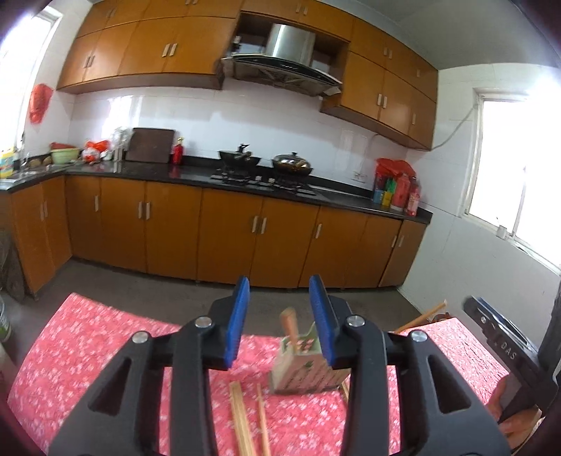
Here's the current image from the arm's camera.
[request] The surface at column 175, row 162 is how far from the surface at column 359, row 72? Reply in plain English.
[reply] The surface at column 359, row 72 and the surface at column 175, row 162 are 1.645 m apart.
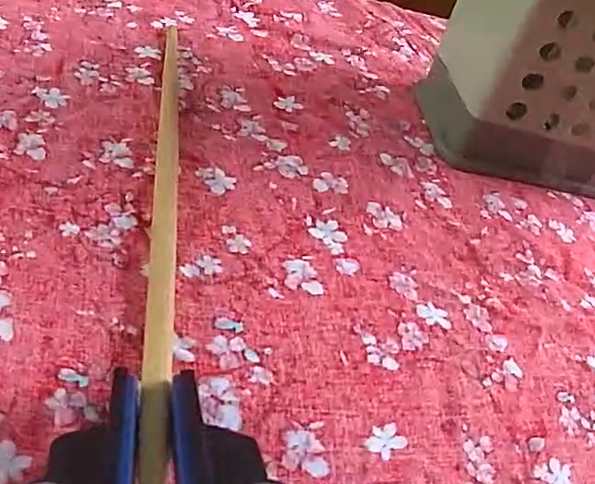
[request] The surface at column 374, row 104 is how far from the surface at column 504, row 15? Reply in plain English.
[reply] The surface at column 504, row 15 and the surface at column 374, row 104 are 0.069 m apart.
